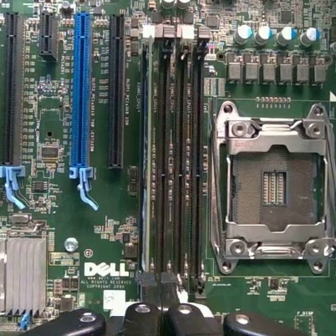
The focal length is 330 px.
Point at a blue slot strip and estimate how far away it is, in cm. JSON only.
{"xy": [82, 94], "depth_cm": 19.1}
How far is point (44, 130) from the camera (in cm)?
19.8
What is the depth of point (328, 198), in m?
0.198
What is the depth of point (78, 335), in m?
0.089
